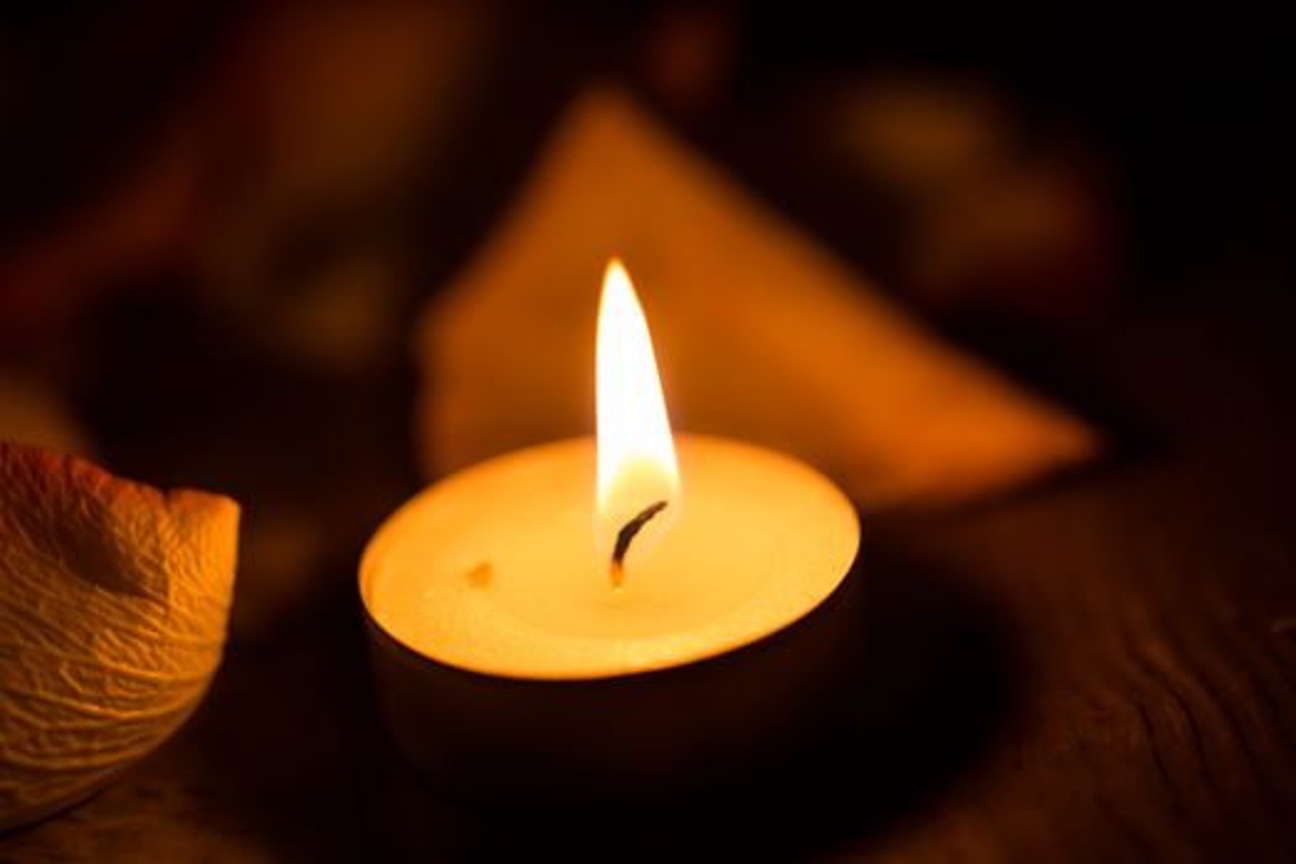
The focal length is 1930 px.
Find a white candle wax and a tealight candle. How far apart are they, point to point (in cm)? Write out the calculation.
White candle wax: pixel (554, 573), depth ≈ 15.4 cm
Tealight candle: pixel (603, 593), depth ≈ 15.1 cm
Difference in the image plane ≈ 0.4 cm
Depth difference = 15.4 - 15.1 = 0.3 cm
Straight-line distance = sqrt(difference in the image plane^2 + depth difference^2) = sqrt(0.4^2 + 0.3^2) = 0.5 cm
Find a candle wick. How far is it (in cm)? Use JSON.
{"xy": [630, 539], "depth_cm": 14.6}
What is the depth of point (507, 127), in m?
0.230
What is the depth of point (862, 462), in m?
0.177
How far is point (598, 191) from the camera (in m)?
0.212
